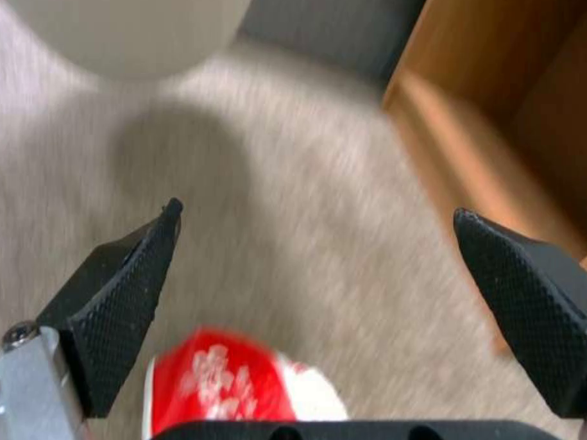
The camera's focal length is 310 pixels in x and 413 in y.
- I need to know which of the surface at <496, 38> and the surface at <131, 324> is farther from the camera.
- The surface at <496, 38>
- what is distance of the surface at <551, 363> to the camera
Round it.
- 3 in
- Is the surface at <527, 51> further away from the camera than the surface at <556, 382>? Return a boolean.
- True
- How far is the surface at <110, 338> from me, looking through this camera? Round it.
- 3 in
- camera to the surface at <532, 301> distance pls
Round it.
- 3 in
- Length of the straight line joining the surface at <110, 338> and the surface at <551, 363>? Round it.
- 4 in
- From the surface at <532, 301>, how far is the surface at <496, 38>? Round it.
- 24 in
